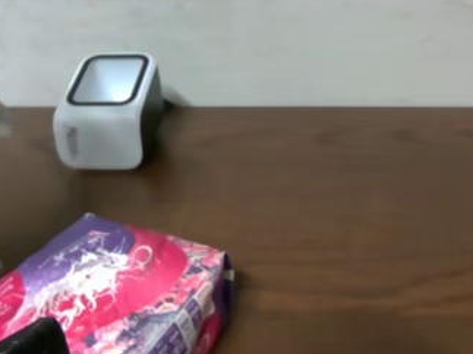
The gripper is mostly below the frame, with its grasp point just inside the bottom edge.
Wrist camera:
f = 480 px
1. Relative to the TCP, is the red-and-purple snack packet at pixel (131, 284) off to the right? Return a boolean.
False
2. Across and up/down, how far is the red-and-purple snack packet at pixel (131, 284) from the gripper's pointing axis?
The in-plane displacement from the gripper axis to the red-and-purple snack packet at pixel (131, 284) amounts to 9.1 cm left and 9.1 cm down.
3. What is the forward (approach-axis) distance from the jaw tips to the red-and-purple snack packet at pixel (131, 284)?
The red-and-purple snack packet at pixel (131, 284) lies ahead of the gripper tips, along the gripper axis, by 14.1 cm.
